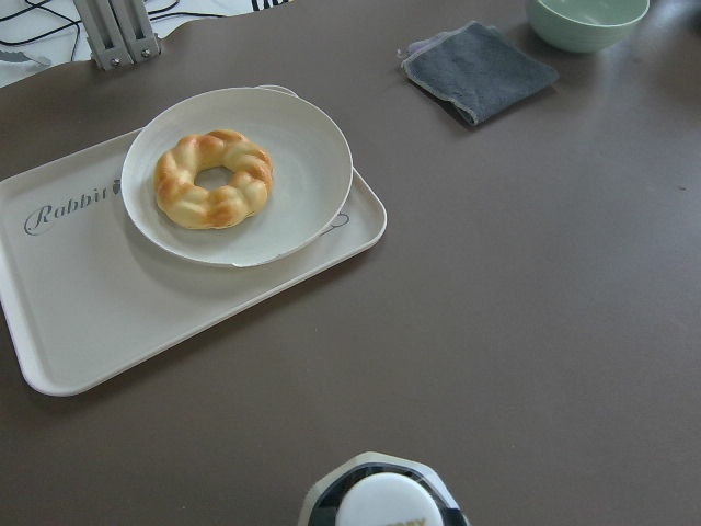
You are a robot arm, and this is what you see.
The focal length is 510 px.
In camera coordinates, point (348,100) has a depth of 54 cm.
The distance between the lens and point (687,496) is 35 cm.
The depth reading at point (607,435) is 37 cm.
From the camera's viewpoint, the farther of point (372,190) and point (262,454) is point (372,190).
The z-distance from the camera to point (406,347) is 40 cm.
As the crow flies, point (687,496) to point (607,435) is 6 cm.
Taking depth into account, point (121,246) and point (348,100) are 27 cm apart.
